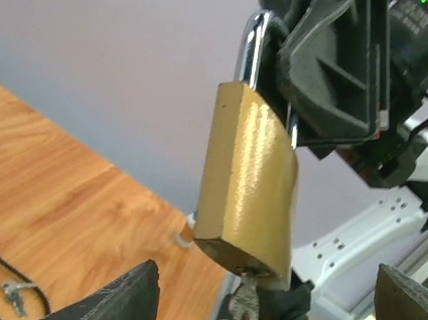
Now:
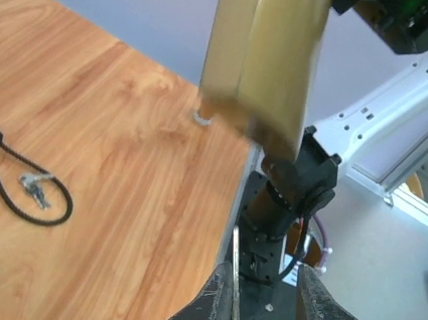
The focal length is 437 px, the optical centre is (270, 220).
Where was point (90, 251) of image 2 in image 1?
out of view
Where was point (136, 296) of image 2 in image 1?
out of view
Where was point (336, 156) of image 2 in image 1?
[310, 282]
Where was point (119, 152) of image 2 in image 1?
[102, 267]
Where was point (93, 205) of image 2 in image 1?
hidden
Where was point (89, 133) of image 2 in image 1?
[75, 247]
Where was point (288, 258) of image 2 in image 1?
out of view
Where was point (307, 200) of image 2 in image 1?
out of view
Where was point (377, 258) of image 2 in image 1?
out of view
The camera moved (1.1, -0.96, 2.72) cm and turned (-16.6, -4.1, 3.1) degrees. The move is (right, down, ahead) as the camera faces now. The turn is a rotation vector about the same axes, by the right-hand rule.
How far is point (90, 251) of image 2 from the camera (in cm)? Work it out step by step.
Match in image 1: out of view, so can't triangulate
Depth by eye ≈ 43.4 cm
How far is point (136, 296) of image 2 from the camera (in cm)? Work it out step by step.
Match in image 1: out of view, so can't triangulate
Depth by eye ≈ 43.1 cm
